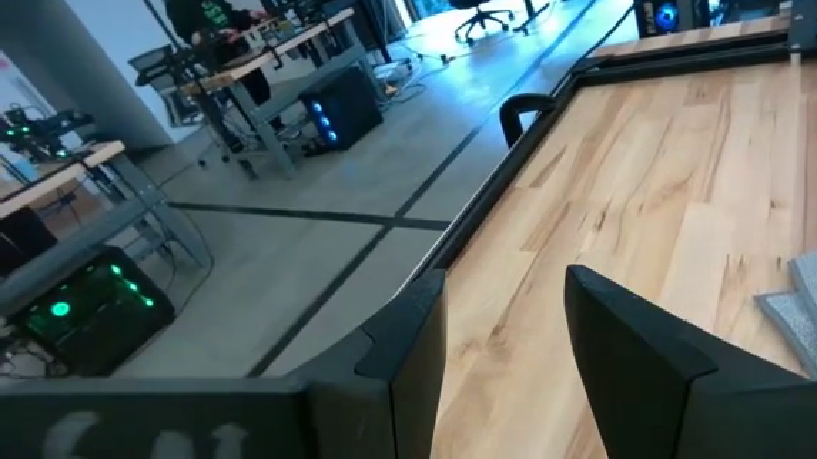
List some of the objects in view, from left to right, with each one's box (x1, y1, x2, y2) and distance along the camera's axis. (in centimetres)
wooden workbench: [0, 141, 124, 218], 216.4 cm
black computer tower: [10, 247, 175, 376], 215.0 cm
wooden workbench: [181, 9, 354, 96], 303.8 cm
black computer tower: [301, 66, 382, 150], 347.3 cm

